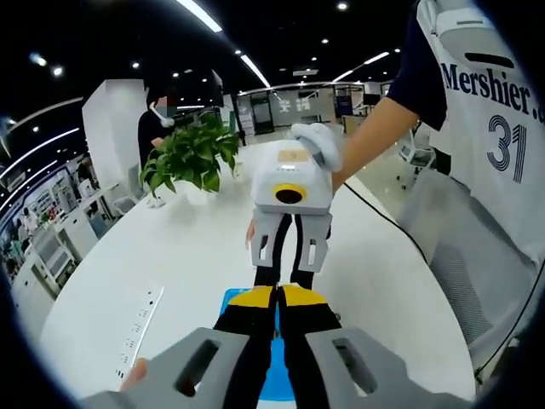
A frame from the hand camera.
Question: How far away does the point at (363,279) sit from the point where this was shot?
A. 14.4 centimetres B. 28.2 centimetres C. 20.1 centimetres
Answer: B

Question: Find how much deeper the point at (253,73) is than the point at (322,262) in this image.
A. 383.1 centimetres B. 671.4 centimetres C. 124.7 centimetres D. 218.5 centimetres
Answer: A

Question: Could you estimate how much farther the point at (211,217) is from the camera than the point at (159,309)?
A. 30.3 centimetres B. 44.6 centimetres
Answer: A

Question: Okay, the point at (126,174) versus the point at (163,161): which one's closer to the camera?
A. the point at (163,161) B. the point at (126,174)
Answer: A

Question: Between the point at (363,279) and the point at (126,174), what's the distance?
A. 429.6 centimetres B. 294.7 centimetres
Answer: B

